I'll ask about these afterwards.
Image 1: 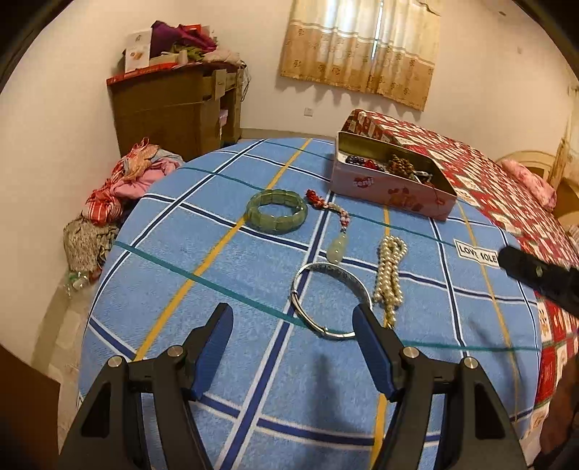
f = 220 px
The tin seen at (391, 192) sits two hundred seventy-nine millimetres from the camera.
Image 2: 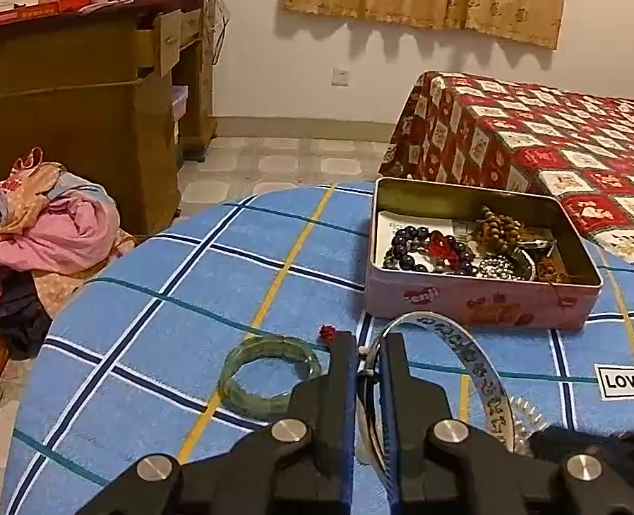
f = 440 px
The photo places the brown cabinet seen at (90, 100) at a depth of one thousand eight millimetres.
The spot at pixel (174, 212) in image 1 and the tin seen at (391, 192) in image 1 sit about two hundred seventy-five millimetres from each other.
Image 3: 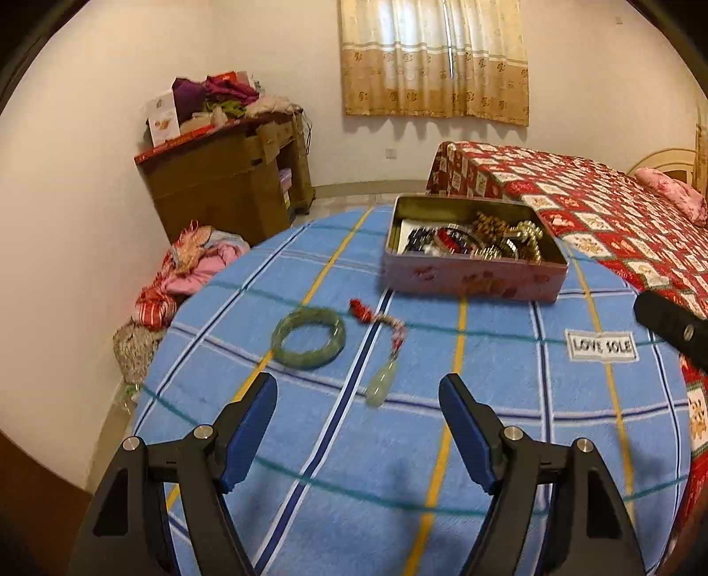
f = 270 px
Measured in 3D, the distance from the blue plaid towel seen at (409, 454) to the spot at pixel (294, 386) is one hundred three millimetres.
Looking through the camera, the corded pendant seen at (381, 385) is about two hundred two millimetres away.
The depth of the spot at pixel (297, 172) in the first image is three hundred nineteen millimetres.
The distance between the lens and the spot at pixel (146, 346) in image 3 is eight hundred seventeen millimetres.
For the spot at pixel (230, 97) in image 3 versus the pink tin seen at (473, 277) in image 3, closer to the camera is the pink tin seen at (473, 277) in image 3.
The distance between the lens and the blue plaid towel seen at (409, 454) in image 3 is one hundred fifty-eight millimetres.
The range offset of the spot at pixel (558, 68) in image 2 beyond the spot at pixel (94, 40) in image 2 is one thousand one hundred thirty-five millimetres.
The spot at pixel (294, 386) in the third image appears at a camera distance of two hundred six millimetres.
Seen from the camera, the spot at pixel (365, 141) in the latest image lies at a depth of one thousand eight hundred seventy-one millimetres.
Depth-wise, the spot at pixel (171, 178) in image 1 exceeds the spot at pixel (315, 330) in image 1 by one hundred ten millimetres.
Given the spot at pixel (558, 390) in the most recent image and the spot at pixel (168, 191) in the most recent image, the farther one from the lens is the spot at pixel (168, 191) in the most recent image.
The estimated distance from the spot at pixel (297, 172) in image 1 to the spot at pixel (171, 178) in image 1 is one hundred eighty-three millimetres.
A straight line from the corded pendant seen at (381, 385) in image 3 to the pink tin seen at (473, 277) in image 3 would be one hundred thirty-nine millimetres long.
